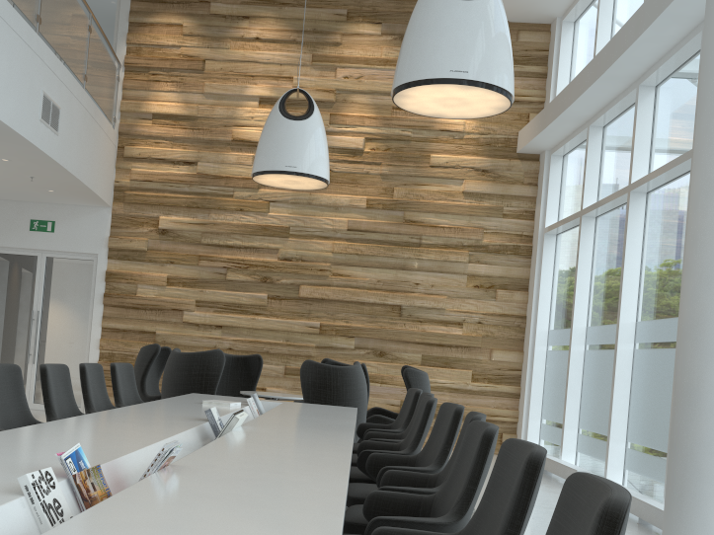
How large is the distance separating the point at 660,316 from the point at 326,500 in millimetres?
6509

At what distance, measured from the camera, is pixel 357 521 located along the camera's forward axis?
12.9 feet

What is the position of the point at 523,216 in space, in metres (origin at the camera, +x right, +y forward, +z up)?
(2.36, 12.65, 0.71)

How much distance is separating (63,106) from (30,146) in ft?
3.28

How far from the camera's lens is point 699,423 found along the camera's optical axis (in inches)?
201

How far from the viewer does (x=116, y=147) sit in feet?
42.7

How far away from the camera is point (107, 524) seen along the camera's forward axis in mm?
1991

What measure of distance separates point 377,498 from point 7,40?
641cm

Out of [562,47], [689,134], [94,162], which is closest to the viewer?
[689,134]

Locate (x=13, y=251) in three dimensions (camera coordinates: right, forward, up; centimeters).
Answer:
(-518, 1304, 25)

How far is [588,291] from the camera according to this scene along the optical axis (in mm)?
10666

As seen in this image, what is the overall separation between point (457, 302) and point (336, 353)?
188 cm

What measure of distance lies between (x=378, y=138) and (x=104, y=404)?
7.23m

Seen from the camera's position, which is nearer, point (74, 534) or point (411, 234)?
point (74, 534)

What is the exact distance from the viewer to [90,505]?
260 centimetres

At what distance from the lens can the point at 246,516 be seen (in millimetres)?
2248

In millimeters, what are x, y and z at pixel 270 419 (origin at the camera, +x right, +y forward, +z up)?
(-565, 5620, -985)

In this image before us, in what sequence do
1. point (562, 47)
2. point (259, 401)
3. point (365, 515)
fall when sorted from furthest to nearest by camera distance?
point (562, 47), point (259, 401), point (365, 515)

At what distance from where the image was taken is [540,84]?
12.8m

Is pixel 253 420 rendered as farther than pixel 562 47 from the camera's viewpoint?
No

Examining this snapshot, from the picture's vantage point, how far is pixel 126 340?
12.7 m

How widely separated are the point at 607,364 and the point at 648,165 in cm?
218

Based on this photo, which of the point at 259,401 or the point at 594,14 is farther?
the point at 594,14
